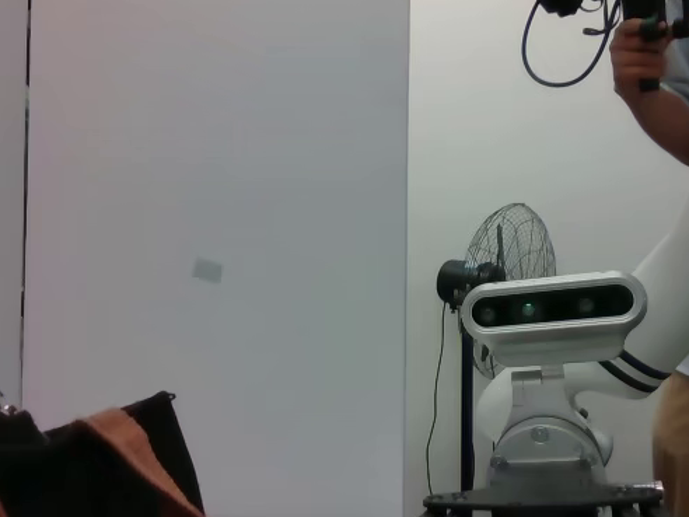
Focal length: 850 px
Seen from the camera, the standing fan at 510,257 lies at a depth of 239.5 centimeters.
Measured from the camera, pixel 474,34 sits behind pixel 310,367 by 157.0 centimeters.
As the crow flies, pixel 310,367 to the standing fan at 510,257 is 162.0 centimeters.
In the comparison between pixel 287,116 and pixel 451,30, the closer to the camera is pixel 287,116.
